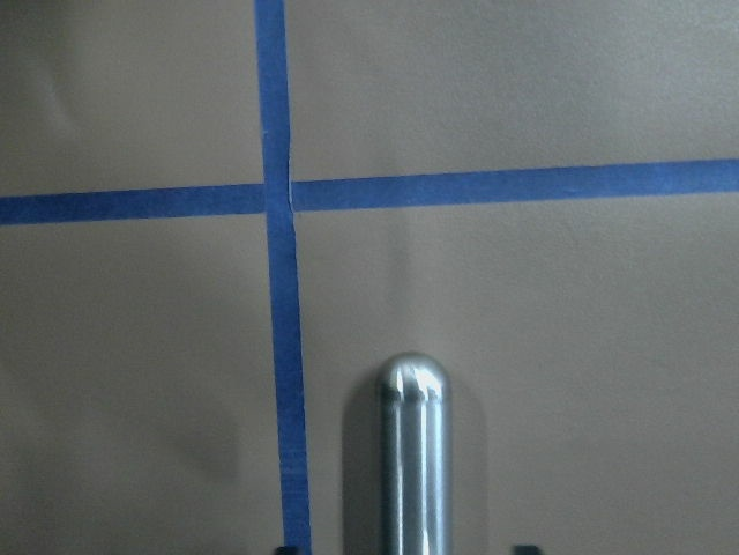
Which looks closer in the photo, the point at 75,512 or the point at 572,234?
the point at 572,234

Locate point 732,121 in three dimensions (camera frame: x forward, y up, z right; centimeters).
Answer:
(15.8, 4.7, 10.7)

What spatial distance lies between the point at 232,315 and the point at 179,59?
0.09 metres

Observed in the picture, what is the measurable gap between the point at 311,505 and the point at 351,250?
0.291 ft

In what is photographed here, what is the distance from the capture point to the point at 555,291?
6.63 inches

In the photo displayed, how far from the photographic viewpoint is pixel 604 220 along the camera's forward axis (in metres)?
0.17

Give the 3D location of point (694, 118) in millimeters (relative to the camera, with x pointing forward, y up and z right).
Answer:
(159, 48, 97)

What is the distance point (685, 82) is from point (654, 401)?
0.10m

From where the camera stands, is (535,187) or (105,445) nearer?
(535,187)

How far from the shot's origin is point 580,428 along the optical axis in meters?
0.17

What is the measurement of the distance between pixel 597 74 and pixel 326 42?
0.08 metres

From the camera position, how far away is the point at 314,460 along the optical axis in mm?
183

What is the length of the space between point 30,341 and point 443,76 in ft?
0.56

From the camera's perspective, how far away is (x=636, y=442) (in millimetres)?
169

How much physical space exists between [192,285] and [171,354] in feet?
0.08

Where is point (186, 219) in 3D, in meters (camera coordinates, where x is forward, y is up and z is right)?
(0.181, 0.021, -0.062)

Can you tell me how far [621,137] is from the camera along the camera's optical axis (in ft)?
0.53

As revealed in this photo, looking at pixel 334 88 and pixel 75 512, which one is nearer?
pixel 334 88

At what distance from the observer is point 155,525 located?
0.630ft

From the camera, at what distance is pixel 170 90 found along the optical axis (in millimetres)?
177

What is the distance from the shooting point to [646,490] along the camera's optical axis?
6.71 inches
